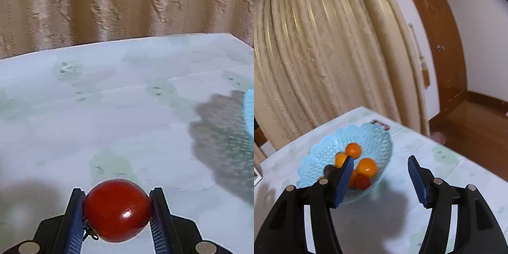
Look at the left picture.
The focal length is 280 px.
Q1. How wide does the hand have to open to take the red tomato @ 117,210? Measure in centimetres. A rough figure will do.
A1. It measures about 3 centimetres.

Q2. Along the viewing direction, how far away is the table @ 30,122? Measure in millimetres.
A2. 328 millimetres from the camera.

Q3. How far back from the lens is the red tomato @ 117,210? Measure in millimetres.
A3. Around 108 millimetres.

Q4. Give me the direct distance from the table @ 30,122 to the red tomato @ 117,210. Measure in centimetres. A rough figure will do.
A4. approx 25 centimetres

